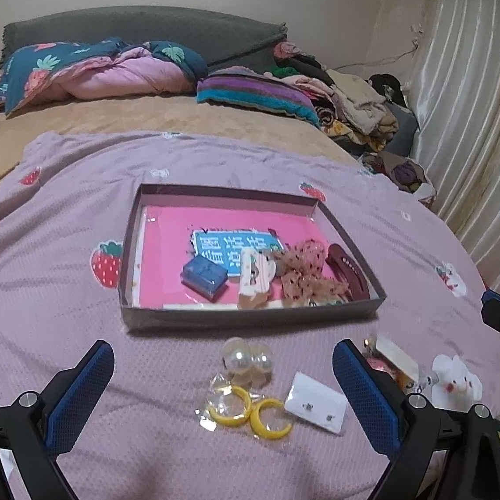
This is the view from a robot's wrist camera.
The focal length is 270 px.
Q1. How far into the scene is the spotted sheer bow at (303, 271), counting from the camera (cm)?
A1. Approximately 31.9 cm.

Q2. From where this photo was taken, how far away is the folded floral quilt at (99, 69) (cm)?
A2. About 85.0 cm.

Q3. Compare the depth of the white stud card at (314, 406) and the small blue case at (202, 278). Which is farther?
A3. That would be the small blue case.

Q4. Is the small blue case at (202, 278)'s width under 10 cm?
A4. yes

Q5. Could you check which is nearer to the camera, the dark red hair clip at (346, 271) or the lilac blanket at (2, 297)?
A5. It looks like the lilac blanket is nearer.

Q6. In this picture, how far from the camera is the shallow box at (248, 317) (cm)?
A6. The shallow box at (248, 317) sits about 25.0 cm away.

